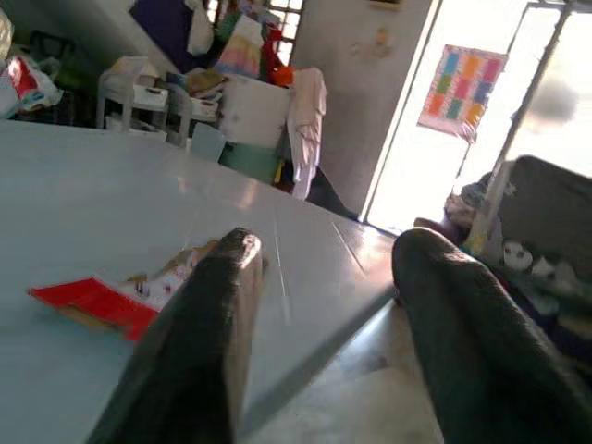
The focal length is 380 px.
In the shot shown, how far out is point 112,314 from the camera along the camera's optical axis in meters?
0.256

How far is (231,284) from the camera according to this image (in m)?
0.069

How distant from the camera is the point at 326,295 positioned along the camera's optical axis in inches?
15.66

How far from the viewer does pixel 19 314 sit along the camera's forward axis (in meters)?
0.246

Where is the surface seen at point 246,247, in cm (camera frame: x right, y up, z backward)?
(-1.2, -0.7, -9.0)

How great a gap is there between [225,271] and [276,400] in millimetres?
210

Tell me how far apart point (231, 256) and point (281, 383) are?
0.680 feet

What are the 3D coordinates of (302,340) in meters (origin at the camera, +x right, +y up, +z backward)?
(0.003, -0.103, -0.310)

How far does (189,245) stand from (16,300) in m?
0.178

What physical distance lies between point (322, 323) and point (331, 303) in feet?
0.140

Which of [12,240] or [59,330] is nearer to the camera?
[59,330]

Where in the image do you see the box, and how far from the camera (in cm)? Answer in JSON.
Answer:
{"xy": [103, 296], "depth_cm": 27.5}

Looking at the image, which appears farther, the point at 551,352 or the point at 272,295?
the point at 272,295

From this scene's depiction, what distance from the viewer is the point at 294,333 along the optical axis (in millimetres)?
317

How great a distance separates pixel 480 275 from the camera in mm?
73

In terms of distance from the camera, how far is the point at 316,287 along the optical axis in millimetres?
410

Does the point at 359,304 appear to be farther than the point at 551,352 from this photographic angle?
Yes

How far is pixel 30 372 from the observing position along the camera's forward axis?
0.684 feet
